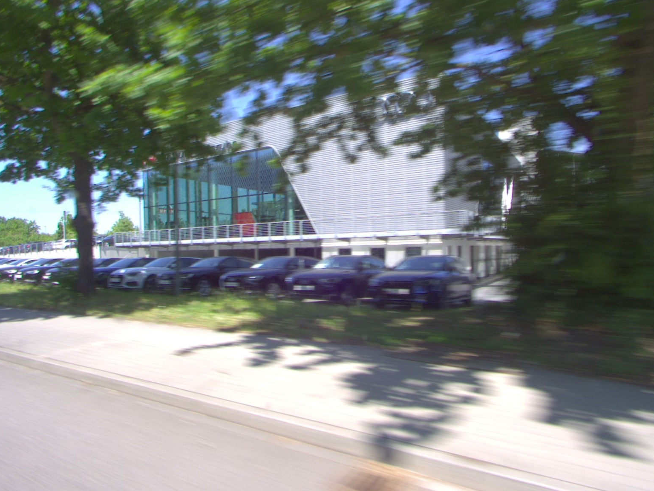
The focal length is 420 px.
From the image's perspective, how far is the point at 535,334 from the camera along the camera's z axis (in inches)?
219

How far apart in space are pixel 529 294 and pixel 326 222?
76.1 ft

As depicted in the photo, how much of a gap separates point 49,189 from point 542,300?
13.1 m

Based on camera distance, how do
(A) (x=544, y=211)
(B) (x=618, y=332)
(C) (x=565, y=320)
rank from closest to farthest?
1. (B) (x=618, y=332)
2. (C) (x=565, y=320)
3. (A) (x=544, y=211)

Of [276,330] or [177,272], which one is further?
[177,272]

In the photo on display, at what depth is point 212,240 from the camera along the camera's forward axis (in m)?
33.2

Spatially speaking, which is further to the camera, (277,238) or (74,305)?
(277,238)

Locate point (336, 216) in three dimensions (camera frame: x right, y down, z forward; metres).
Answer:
(0.65, -1.88, 28.82)

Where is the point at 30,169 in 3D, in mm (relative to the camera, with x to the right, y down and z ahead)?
(-10289, -2527, 14670)

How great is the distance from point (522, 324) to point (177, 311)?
690 centimetres

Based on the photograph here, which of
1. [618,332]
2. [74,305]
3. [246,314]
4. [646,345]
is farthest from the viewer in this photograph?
[74,305]

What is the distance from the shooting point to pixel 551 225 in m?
5.16

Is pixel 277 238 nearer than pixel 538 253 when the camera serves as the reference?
No

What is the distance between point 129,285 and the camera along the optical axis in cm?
1475

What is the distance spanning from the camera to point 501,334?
5.77 metres

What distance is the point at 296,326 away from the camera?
705 centimetres

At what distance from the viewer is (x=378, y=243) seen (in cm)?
2747

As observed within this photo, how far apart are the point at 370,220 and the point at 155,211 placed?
1625 inches

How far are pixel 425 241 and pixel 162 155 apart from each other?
1854 centimetres

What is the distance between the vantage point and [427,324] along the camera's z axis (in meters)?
6.56

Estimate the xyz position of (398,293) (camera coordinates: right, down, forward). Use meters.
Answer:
(1.63, 1.06, 9.52)

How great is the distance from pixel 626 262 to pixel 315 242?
25.1 meters

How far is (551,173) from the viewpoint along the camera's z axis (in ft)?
22.3
